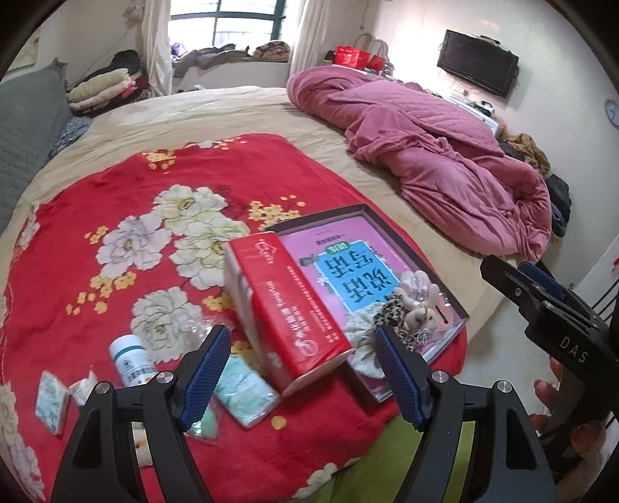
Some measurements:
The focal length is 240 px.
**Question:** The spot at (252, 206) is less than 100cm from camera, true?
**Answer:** Yep

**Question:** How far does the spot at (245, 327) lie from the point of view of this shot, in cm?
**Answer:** Roughly 27.0cm

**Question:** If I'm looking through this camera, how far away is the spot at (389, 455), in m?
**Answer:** Roughly 0.210m

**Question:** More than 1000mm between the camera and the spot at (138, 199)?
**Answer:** Nope

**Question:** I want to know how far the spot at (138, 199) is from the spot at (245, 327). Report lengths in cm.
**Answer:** Roughly 39.1cm

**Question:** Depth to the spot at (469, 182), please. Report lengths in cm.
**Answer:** Roughly 48.1cm

